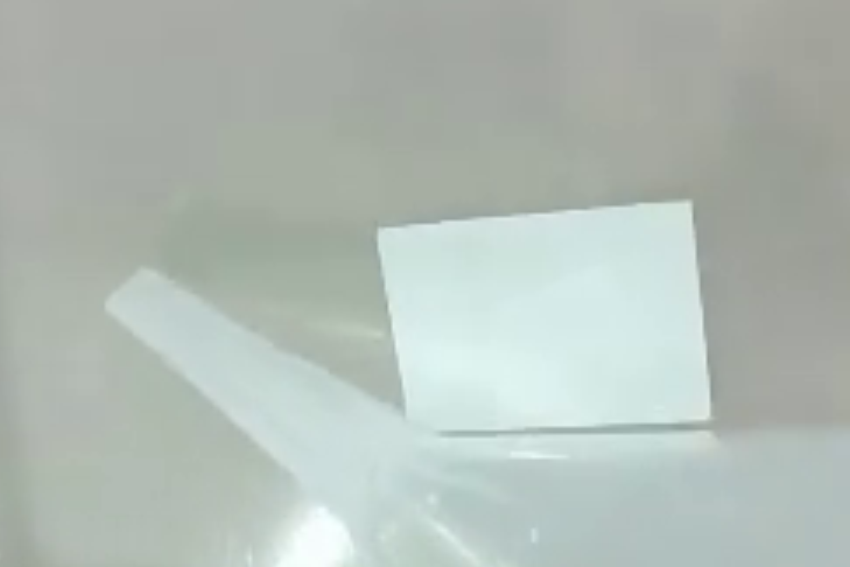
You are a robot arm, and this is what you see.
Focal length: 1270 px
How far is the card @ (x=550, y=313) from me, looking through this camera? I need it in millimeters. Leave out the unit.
194
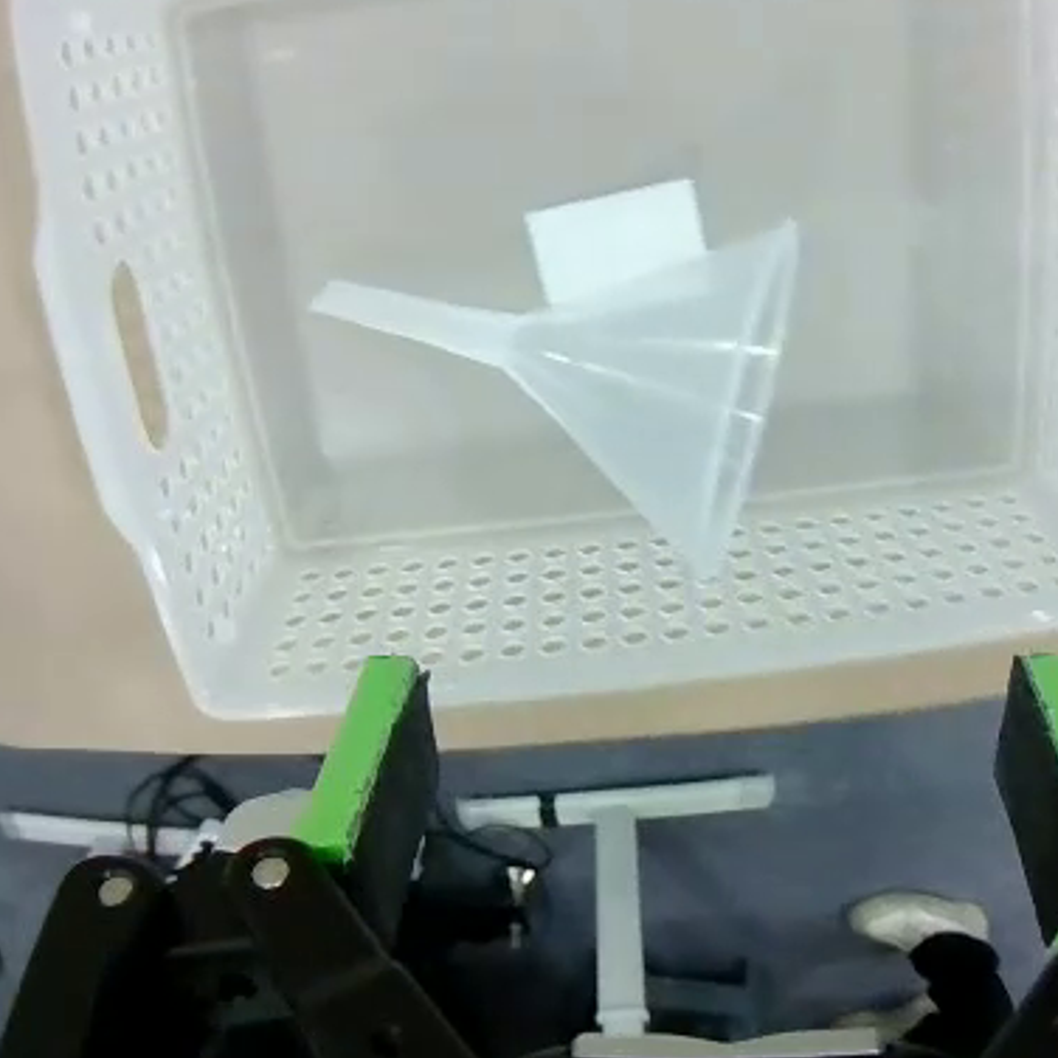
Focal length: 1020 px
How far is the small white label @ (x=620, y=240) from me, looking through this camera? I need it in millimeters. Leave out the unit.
300
